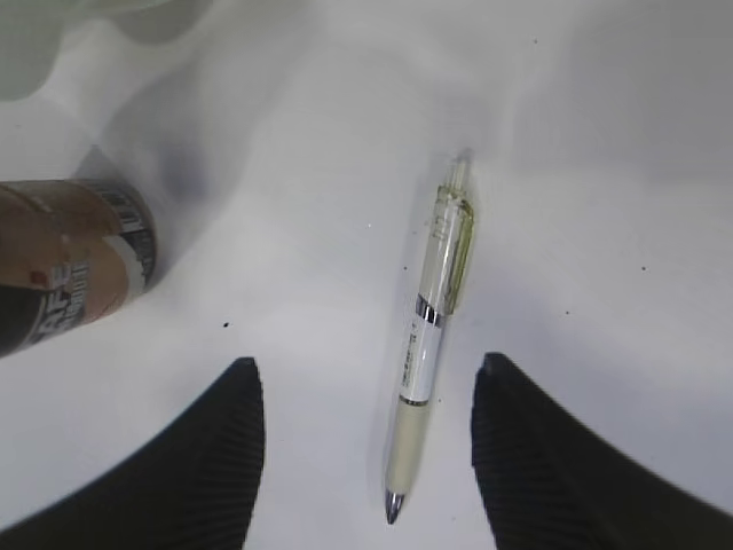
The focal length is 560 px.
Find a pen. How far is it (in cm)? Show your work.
Location: (434, 328)
Edges: (398, 514), (465, 157)
Span in pixels = √((465 − 398)² + (514 − 157)²) = 363 px
Real span ≈ 14.6 cm
Depth = focal length × real span / span in pixels = 560 × 14.6 / 363 = 22.5 cm
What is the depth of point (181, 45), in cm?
23.0
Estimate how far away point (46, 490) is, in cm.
27.5
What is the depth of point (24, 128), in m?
0.248
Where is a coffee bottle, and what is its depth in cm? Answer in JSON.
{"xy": [69, 275], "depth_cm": 18.6}
